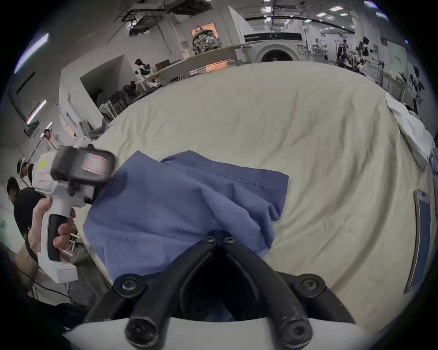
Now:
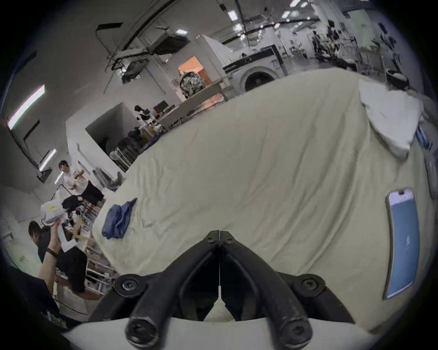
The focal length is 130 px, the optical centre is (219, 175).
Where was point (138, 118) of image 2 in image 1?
[137, 72]
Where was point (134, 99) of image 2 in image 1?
[137, 53]
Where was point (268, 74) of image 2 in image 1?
[290, 56]
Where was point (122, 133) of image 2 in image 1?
[116, 87]
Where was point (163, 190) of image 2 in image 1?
[151, 134]
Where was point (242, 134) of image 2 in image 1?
[266, 88]
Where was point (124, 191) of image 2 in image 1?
[106, 139]
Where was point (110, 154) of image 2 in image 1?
[100, 106]
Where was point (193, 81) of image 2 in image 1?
[209, 39]
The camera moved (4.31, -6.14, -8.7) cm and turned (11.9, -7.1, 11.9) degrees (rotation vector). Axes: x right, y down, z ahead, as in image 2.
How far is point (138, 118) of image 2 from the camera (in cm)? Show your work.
In image 1: (137, 72)
Lens distortion: too large to triangulate
Depth by eye ≈ 322.9 cm
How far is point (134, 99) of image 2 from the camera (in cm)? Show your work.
In image 1: (137, 53)
Lens distortion: too large to triangulate
Depth by eye ≈ 406.4 cm
